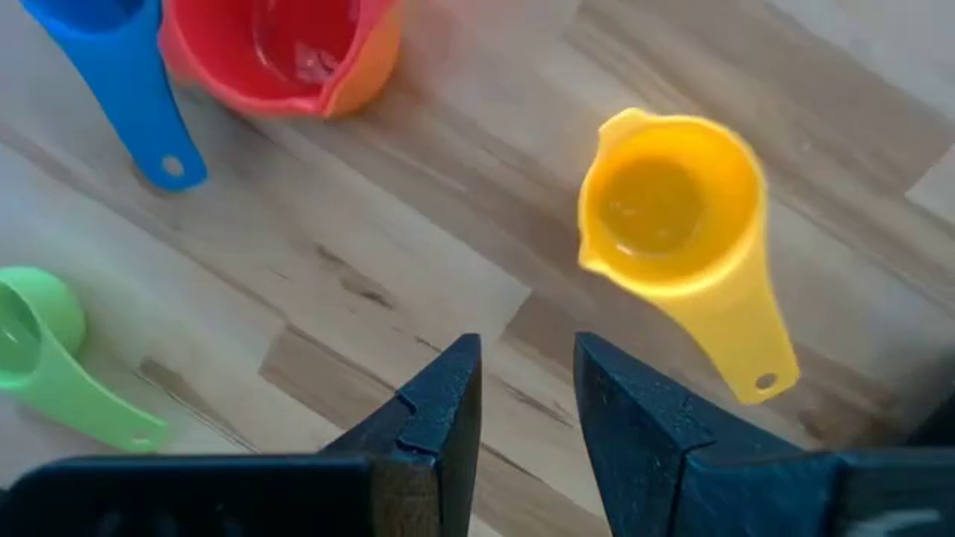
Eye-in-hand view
how far is the green cup @ (45,379) away from the gripper tips

11.5 inches

Can you tell me the distance from the gripper's fingers to the yellow cup @ (672,209)?

5.8 inches

